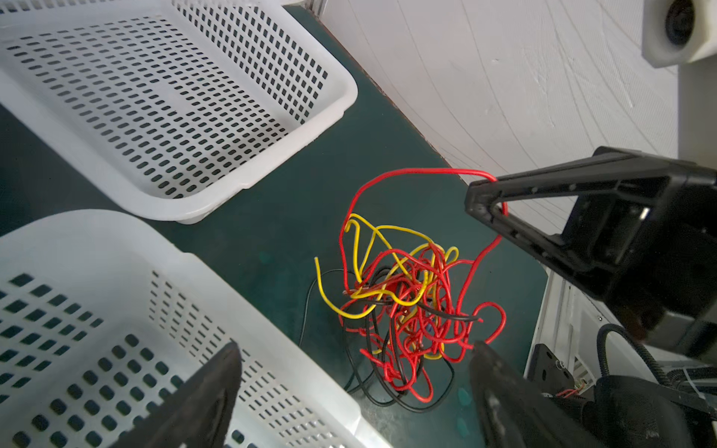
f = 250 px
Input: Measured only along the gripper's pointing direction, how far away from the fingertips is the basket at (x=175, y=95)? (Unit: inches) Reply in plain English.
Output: The fingertips would come level with the basket at (x=175, y=95) after a forward move of 11 in.
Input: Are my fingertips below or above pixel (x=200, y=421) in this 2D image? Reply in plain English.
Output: In the 2D image, the fingertips are above pixel (x=200, y=421).
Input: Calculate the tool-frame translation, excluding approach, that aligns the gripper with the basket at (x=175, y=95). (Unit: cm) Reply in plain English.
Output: The in-plane displacement from the gripper axis to the basket at (x=175, y=95) amounts to 21 cm left and 7 cm up.
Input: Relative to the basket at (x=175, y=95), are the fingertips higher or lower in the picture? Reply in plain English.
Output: The fingertips are lower in the picture.
